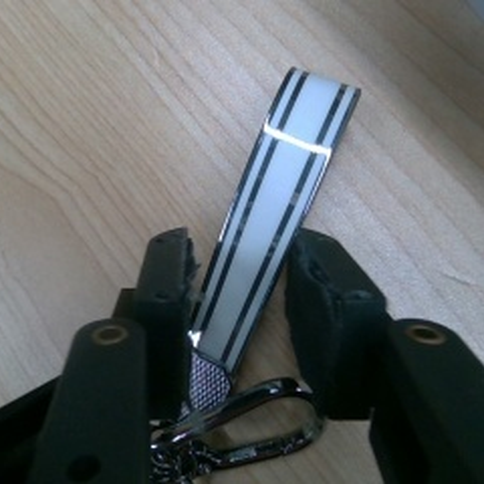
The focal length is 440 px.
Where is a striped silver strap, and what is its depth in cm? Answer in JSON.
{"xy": [313, 103], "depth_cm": 9.7}
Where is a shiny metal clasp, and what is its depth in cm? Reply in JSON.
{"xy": [186, 458], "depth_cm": 10.1}
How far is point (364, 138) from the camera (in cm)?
11.4
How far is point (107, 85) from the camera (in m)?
0.125
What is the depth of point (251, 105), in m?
0.119
